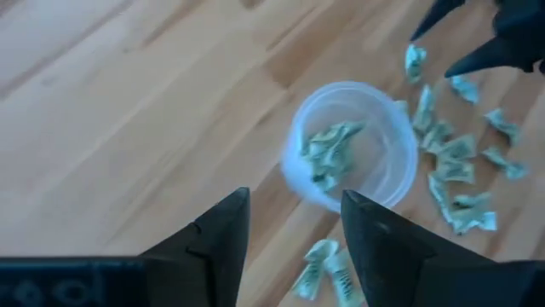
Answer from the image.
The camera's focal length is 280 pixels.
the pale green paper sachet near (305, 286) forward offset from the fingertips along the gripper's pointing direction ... 10.6 centimeters.
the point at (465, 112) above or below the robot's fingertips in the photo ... Above.
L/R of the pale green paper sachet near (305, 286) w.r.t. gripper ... Right.
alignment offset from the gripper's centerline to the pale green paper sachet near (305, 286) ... Right 1.9 centimeters and down 14.9 centimeters.
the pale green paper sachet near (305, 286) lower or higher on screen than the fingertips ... Lower.
